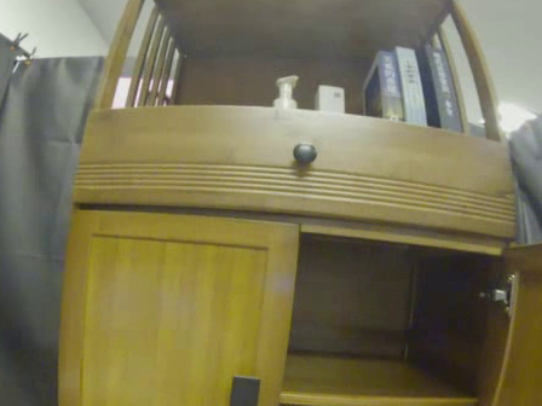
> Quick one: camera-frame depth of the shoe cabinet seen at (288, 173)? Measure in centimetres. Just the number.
36.7
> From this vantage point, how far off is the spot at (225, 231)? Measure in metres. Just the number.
0.355
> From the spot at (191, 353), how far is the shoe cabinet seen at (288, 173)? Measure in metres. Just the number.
0.213
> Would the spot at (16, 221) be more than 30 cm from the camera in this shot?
Yes
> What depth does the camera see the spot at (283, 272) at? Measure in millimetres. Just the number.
348
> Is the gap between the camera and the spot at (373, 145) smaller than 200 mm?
No
